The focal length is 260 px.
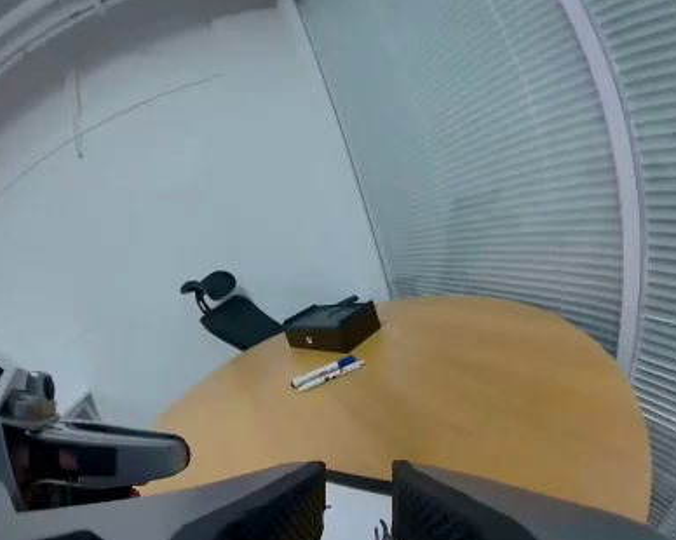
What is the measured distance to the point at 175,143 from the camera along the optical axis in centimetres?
134.4

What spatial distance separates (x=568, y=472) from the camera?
156mm

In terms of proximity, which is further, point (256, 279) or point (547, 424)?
point (256, 279)

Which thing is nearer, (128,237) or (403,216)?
(403,216)

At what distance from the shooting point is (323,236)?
154.1 centimetres

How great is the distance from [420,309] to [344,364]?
35.0cm

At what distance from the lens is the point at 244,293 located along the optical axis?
4.852 ft

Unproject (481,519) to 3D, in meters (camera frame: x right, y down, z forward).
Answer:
(0.038, 0.064, 0.043)

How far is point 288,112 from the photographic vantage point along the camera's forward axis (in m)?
1.461

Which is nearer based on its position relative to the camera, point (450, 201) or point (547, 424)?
point (547, 424)

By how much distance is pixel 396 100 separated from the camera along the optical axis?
0.896 m

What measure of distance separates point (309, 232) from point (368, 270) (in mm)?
417

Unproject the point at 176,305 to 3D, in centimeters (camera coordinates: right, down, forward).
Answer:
(-93.4, 17.3, 139.6)

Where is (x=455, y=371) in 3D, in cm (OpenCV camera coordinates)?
(20.5, 17.1, 40.5)

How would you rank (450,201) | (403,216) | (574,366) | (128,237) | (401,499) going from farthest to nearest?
(128,237), (403,216), (450,201), (574,366), (401,499)

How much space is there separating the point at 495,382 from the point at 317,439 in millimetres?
295

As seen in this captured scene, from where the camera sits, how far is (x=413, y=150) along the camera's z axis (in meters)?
0.914

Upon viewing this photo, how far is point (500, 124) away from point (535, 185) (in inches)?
6.80

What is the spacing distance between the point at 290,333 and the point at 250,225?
34.85 inches

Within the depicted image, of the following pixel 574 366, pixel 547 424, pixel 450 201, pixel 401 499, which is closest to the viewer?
pixel 401 499

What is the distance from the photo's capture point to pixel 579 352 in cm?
32.9

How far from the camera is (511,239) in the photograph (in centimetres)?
63.5

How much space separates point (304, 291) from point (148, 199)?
1.036 meters
